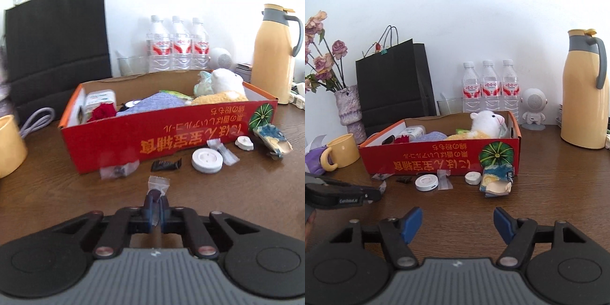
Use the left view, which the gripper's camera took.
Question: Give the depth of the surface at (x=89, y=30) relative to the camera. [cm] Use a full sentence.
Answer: The camera is separated from the surface at (x=89, y=30) by 29.3 centimeters.

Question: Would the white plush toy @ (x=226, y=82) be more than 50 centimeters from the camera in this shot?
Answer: nope

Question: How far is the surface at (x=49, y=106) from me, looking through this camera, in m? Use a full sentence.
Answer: The depth of the surface at (x=49, y=106) is 0.359 meters.

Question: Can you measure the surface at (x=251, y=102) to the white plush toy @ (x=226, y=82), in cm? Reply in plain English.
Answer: Straight-line distance, the surface at (x=251, y=102) to the white plush toy @ (x=226, y=82): 6.7 centimeters.

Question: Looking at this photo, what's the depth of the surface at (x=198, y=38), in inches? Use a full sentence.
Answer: From the lens, the surface at (x=198, y=38) is about 16.6 inches away.

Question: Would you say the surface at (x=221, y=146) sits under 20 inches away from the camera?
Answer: yep

